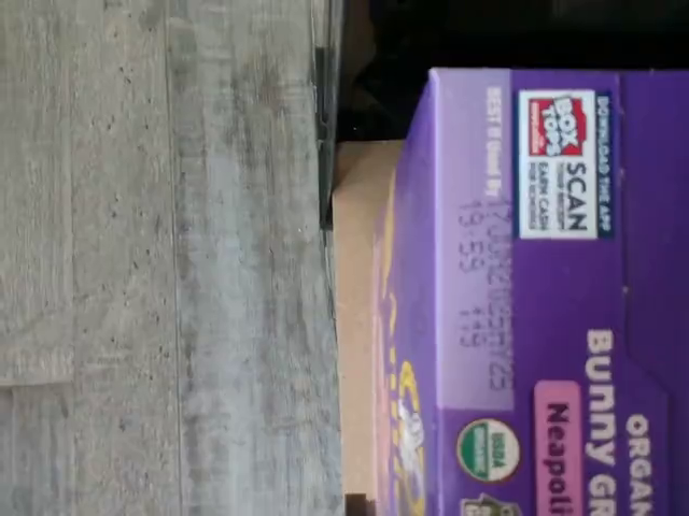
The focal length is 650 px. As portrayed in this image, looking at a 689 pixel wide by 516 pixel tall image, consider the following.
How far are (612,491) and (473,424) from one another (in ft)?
0.079

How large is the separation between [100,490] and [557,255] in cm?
33.1

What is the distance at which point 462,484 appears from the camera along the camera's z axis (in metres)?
0.104

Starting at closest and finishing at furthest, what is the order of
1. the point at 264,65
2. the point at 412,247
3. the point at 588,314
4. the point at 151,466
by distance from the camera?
the point at 588,314, the point at 412,247, the point at 151,466, the point at 264,65

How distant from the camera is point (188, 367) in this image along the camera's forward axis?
0.369m

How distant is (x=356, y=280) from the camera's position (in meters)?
0.308

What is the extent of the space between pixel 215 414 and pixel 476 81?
0.986 ft

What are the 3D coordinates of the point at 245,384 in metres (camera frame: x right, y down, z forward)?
(-0.062, 0.066, 0.371)

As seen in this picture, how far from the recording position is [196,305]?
1.223 feet

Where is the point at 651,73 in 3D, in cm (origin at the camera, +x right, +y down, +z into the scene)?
(5.0, -3.3, 10.9)

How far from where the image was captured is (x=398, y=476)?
0.517 feet

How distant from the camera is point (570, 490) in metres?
0.103

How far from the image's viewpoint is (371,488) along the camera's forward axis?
299mm

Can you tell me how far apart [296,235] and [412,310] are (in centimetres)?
25.6

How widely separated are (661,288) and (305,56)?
0.323m

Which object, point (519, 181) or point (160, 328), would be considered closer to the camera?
point (519, 181)

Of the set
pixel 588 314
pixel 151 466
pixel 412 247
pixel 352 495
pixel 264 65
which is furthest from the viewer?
pixel 264 65

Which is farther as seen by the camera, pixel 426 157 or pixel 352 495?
pixel 352 495

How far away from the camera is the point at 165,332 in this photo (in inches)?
14.57

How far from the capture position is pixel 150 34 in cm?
38.5

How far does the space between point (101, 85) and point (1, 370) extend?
0.171 meters

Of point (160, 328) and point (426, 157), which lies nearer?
point (426, 157)

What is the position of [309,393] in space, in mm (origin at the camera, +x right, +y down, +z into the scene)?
(-25, 72, 373)
